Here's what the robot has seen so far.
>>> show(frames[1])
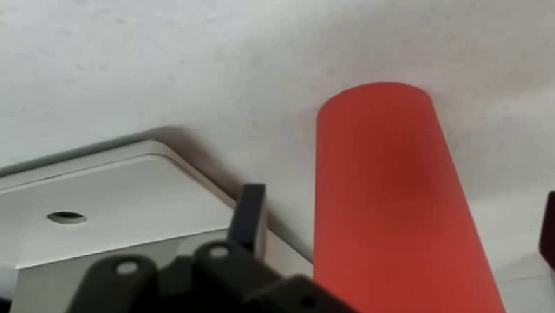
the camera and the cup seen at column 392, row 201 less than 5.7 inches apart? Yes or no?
No.
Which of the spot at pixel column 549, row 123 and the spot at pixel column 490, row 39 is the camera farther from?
spot at pixel column 549, row 123
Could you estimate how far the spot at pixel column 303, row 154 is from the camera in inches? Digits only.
11.5
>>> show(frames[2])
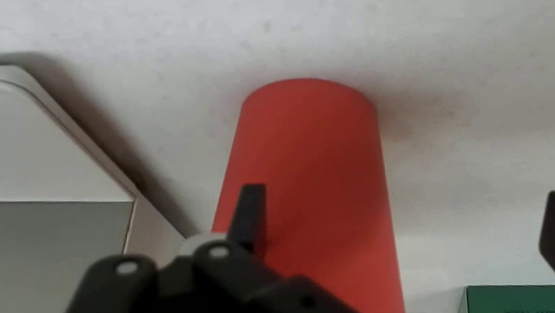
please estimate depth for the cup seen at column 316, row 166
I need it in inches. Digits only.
6.7
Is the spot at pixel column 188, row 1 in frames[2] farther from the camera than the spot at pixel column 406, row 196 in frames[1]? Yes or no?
No.
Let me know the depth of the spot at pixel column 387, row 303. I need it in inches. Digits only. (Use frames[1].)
6.8
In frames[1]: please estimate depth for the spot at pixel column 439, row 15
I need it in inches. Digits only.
7.8
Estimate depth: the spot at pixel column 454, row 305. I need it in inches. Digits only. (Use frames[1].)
6.7
